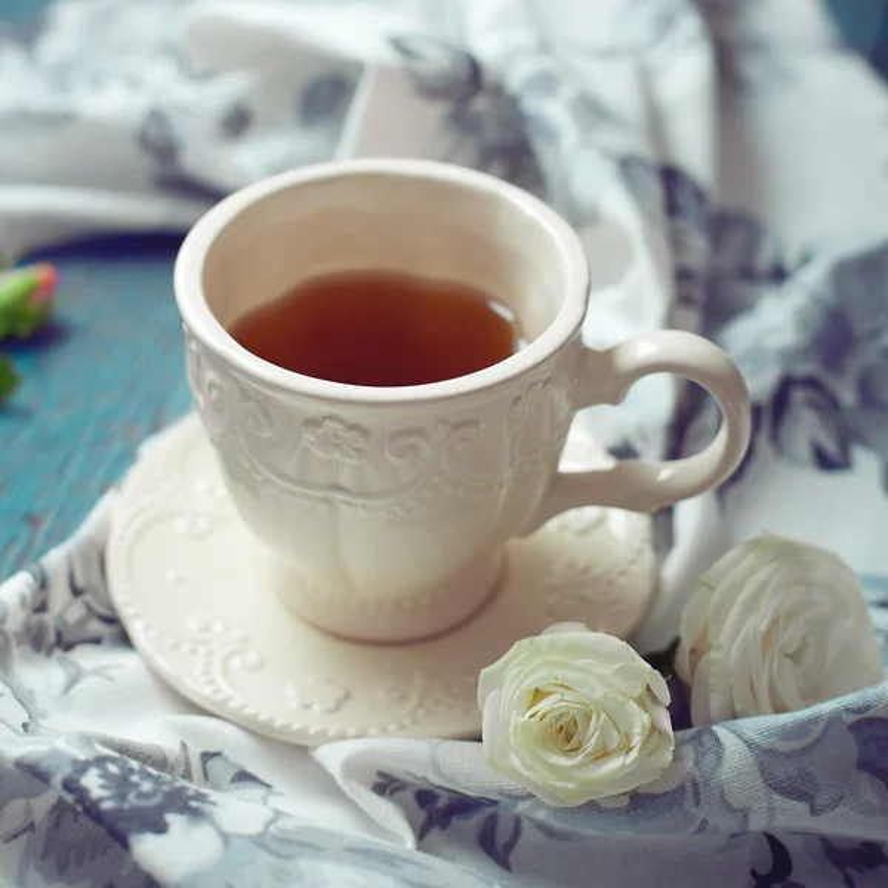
**Question:** Estimate the distance between the camera and the white rose seen at (774, 632). [inches]
**Answer:** 15.9 inches

**Question:** In terms of depth, which comes first from the camera: the spot at pixel (395, 313) or the white ceramic cup seen at (437, 444)?
**Answer:** the white ceramic cup seen at (437, 444)

**Question:** What depth does the camera see the white saucer seen at (311, 665) at? [inches]
**Answer:** 16.9 inches

**Question:** Find the depth of the cup handle seen at (656, 475). [inches]
**Answer:** 16.8 inches

